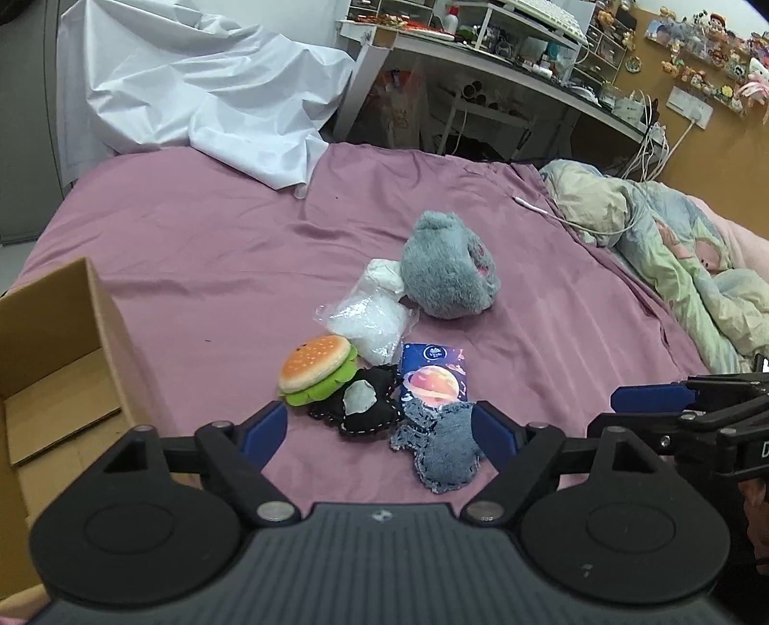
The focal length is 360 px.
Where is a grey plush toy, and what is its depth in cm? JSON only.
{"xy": [447, 268], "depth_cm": 28.4}
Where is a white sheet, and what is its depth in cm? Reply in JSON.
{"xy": [150, 74], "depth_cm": 45.1}
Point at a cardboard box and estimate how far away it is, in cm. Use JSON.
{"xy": [76, 387], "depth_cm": 20.7}
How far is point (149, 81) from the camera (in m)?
0.45
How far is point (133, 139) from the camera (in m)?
0.43
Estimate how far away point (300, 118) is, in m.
0.60
